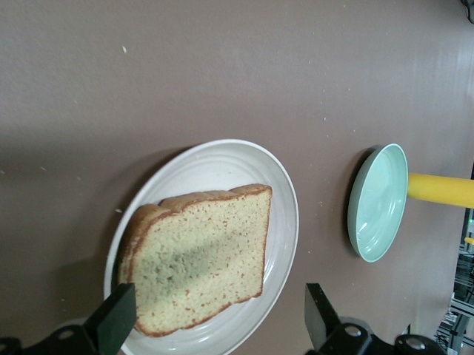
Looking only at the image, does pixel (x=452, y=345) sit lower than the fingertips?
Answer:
Yes.
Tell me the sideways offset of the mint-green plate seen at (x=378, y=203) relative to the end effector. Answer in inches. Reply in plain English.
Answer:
Best guess: 10.2 inches to the right.
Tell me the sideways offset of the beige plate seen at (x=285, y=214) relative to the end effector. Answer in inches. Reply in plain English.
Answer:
Best guess: 2.3 inches to the right.
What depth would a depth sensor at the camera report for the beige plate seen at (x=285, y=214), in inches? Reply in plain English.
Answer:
Estimated at 12.1 inches.
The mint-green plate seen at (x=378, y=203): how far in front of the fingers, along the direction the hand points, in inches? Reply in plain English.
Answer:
Roughly 13.7 inches ahead of the tips.
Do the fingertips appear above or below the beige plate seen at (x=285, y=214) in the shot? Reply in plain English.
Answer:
The fingertips appear below the beige plate seen at (x=285, y=214) in the shot.
